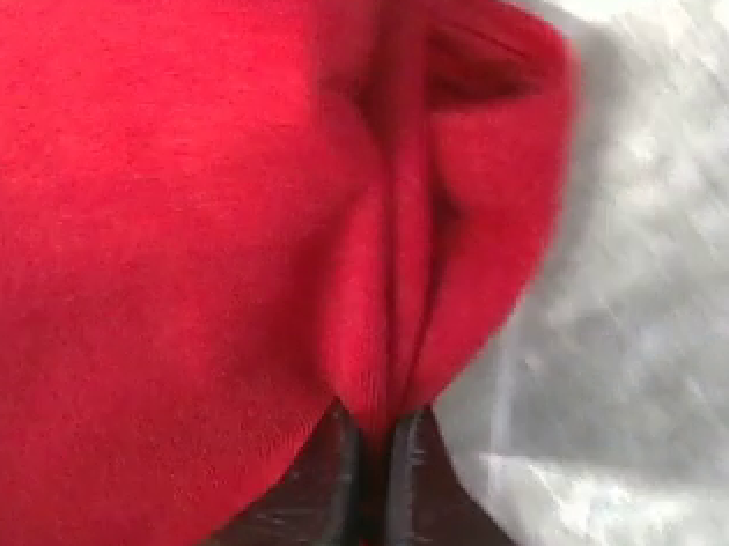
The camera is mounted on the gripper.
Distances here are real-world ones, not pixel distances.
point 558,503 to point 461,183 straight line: 6 centimeters
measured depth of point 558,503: 15 centimeters
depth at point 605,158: 12 centimeters
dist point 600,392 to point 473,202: 4 centimeters
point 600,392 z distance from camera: 14 centimeters
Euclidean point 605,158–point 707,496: 6 centimeters
